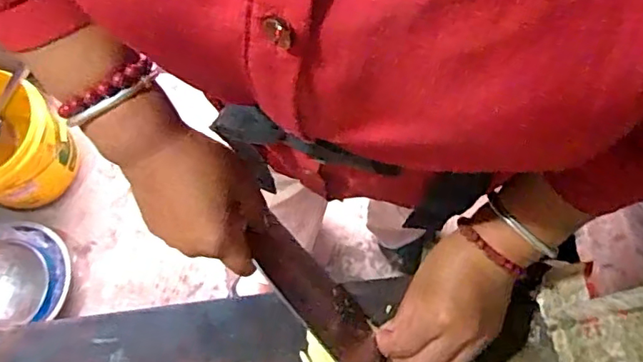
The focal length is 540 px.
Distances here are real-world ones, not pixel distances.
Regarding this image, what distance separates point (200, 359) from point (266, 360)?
5.7cm

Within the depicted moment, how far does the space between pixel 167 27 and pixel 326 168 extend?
18.2cm

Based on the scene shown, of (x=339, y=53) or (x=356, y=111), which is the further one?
(x=356, y=111)

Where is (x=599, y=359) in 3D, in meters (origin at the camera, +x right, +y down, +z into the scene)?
(0.219, 0.139, 0.438)

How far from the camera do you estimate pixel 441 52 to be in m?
0.172

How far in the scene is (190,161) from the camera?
36.3cm

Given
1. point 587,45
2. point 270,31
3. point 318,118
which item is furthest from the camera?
point 318,118

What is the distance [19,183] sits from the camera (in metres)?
1.142

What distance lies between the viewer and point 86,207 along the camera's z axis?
1321 millimetres

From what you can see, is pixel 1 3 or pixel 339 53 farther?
pixel 1 3

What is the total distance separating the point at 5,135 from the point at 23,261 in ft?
0.945

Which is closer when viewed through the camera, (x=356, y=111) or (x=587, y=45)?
(x=587, y=45)

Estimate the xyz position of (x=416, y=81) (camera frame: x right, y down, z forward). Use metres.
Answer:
(0.034, -0.036, 0.188)

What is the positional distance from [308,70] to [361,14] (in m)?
0.033

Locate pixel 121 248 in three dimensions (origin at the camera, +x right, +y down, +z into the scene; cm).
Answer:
(-46.9, 15.3, 130.0)

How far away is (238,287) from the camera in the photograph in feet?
3.982

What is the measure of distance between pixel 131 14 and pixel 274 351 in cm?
35.2

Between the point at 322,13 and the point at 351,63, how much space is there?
2.2cm

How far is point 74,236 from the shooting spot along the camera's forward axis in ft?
4.238

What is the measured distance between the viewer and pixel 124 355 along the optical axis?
490mm

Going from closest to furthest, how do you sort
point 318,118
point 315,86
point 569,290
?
point 315,86, point 318,118, point 569,290

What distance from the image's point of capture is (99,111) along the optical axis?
0.343 metres

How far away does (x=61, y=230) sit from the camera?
1284 millimetres
